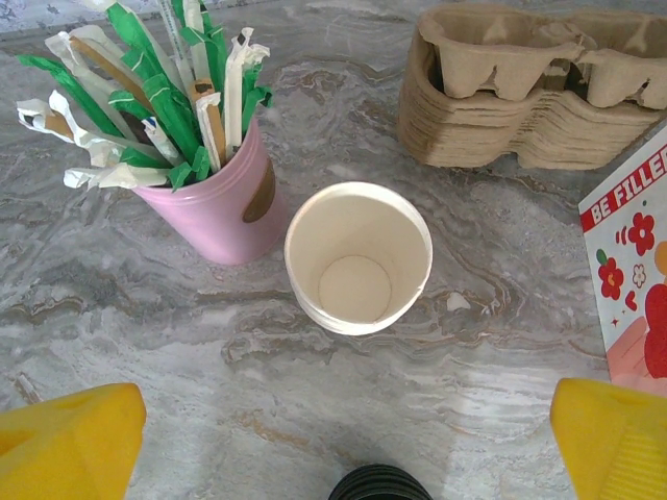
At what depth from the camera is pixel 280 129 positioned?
18.14 inches

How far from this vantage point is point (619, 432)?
7.2cm

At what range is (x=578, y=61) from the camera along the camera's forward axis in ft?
0.923

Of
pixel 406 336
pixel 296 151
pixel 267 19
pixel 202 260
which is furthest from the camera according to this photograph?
pixel 267 19

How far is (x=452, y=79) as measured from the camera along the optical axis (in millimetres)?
293

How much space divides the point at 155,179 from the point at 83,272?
0.229 meters

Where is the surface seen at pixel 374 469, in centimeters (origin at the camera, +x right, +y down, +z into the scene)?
(2.8, 16.9, 31.3)

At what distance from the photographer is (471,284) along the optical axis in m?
0.392

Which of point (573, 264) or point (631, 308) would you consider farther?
point (573, 264)

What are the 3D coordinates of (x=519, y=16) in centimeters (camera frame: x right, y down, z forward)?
(14.5, -18.8, 32.5)

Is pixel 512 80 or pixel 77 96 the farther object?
pixel 512 80

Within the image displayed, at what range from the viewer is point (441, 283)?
39.4 centimetres

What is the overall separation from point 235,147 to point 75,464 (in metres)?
0.228

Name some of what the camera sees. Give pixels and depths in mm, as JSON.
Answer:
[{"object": "lidless cup", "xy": [357, 257], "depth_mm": 349}]

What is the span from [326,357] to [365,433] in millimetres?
73

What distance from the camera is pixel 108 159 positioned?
0.218m

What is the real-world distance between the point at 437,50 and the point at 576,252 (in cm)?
23.8

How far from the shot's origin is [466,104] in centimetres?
30.6
